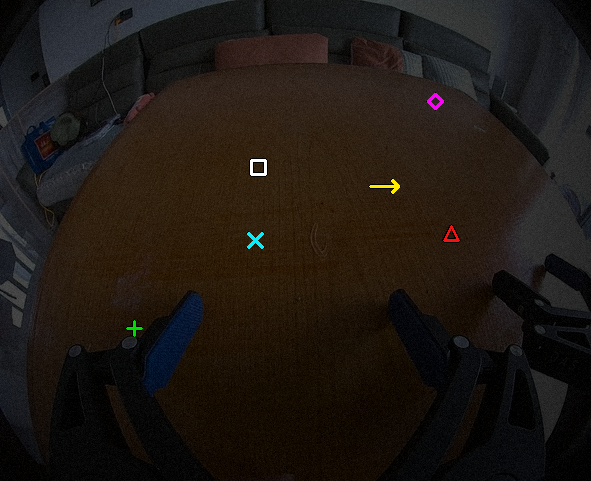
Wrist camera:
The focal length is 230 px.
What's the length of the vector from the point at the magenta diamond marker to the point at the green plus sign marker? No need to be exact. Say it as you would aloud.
five hundred millimetres
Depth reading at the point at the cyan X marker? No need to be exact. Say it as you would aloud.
one hundred thirty-five millimetres
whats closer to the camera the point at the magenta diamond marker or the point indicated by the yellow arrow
the point indicated by the yellow arrow
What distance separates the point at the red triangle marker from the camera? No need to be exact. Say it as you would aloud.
one hundred forty millimetres
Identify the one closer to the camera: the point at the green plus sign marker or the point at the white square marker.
the point at the green plus sign marker
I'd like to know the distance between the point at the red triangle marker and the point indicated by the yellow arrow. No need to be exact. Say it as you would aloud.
fifty-five millimetres
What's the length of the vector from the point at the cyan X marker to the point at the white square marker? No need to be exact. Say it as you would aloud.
seventy-one millimetres
